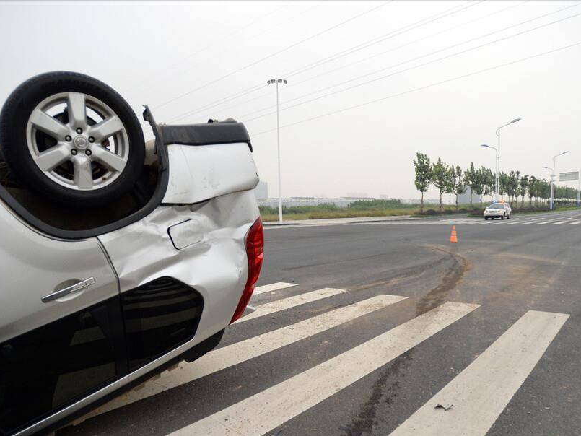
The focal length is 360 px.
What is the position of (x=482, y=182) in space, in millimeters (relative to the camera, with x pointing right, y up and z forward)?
(28845, 5314, 52444)

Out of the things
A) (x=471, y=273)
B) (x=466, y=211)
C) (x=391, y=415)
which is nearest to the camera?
(x=391, y=415)

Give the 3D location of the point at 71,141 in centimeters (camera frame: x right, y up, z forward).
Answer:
(-110, 39, 190)

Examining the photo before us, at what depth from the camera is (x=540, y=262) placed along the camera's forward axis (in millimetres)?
7577

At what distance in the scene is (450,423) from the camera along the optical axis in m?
2.14

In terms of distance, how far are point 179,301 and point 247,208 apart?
72 cm

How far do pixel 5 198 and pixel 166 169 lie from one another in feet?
2.34

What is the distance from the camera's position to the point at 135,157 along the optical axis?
79.0 inches

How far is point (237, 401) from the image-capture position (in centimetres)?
244

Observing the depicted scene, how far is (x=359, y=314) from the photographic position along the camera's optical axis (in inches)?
167

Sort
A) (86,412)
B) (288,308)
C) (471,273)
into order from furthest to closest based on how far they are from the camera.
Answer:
1. (471,273)
2. (288,308)
3. (86,412)

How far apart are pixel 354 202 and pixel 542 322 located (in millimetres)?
60838

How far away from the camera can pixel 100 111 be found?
1969 mm

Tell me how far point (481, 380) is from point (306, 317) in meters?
1.96

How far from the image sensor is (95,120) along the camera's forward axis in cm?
201

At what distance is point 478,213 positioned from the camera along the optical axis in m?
44.6

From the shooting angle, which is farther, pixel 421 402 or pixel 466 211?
pixel 466 211

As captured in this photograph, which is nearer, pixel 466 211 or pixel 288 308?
pixel 288 308

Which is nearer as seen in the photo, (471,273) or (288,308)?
(288,308)

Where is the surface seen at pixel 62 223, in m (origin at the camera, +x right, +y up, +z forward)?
(-1.15, -0.03, 1.90)

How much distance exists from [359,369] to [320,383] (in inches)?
15.1

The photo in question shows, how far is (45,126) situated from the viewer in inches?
71.9

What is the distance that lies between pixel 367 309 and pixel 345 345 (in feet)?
3.87
